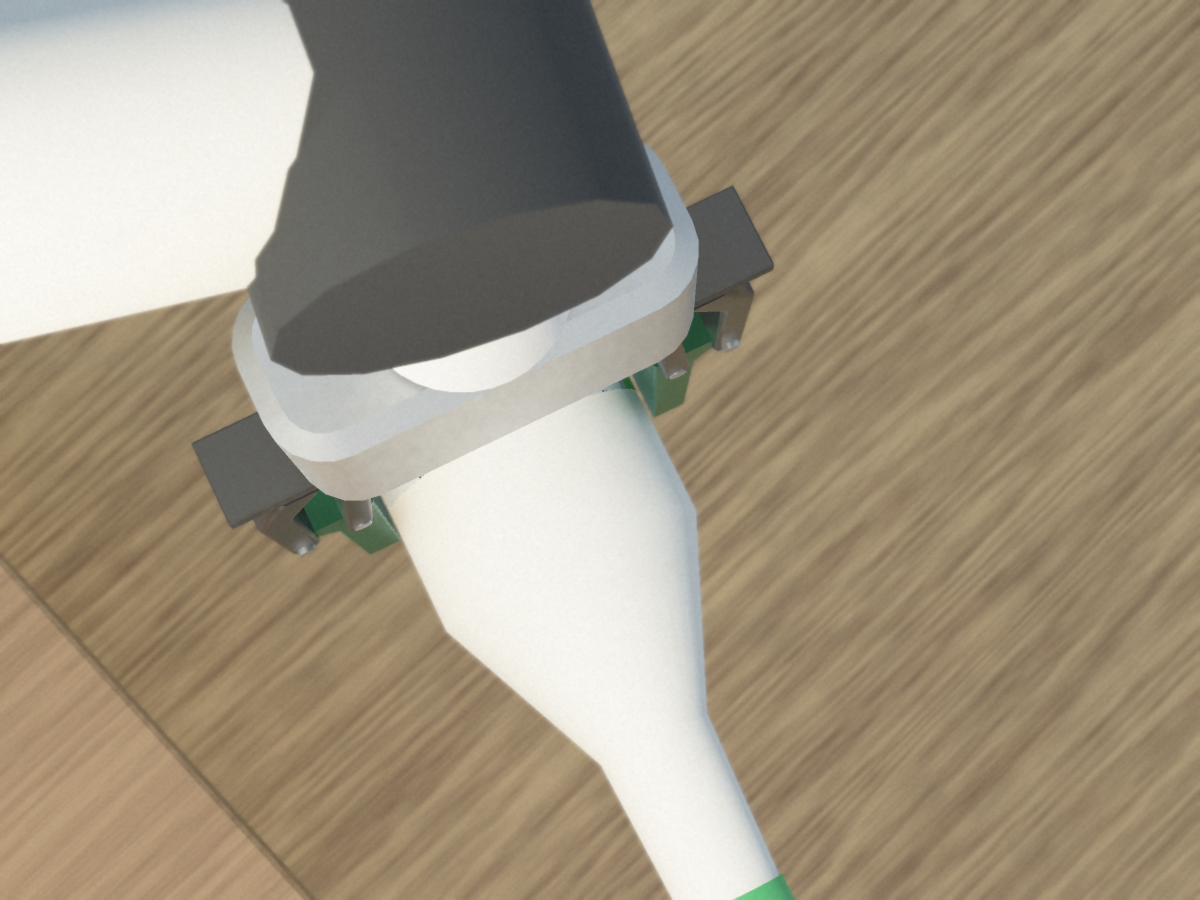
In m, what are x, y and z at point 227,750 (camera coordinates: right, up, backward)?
(-0.267, -0.215, -1.650)

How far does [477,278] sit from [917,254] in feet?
4.702

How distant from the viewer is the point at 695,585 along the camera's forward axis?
0.620m

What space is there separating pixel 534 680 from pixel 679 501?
0.201 ft

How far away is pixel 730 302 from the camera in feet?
1.733

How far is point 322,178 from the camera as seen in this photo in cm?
31.0

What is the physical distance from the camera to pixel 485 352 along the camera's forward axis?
1.374 ft

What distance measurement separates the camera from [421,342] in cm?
34.9

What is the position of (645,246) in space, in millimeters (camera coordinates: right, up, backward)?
(7, 30, -340)

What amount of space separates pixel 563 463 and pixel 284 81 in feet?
0.972

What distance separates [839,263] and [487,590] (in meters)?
1.162

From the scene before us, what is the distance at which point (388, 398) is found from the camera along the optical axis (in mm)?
451

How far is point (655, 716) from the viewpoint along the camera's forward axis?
60.6cm

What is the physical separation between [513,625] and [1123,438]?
117.7cm

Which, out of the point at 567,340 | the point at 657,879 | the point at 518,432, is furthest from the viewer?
the point at 657,879

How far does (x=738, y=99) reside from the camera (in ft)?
5.762

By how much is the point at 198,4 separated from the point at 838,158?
146.4 centimetres

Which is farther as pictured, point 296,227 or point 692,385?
point 692,385

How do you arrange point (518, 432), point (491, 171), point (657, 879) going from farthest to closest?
point (657, 879), point (518, 432), point (491, 171)

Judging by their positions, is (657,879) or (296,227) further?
(657,879)

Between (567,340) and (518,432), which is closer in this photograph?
(567,340)

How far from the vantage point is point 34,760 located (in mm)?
906

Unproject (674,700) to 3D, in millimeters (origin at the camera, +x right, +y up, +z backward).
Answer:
(20, -66, -608)
